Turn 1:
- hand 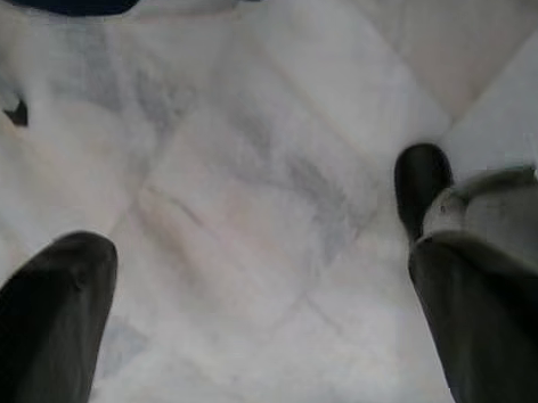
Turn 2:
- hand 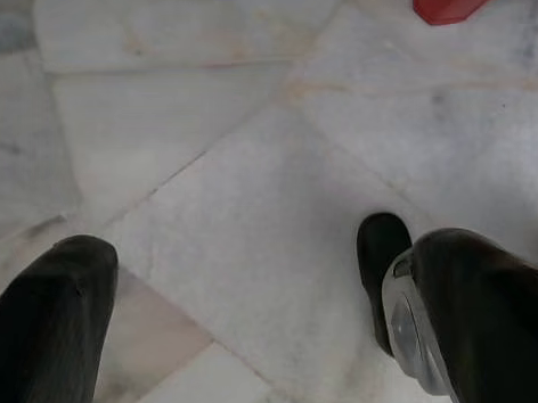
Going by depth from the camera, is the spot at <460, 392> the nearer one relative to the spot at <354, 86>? yes
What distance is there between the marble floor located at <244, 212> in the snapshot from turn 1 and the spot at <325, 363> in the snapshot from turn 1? 0.245 metres
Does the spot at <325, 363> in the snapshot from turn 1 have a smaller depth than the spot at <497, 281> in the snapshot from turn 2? no
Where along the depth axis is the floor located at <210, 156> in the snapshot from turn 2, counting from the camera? 0.641 metres
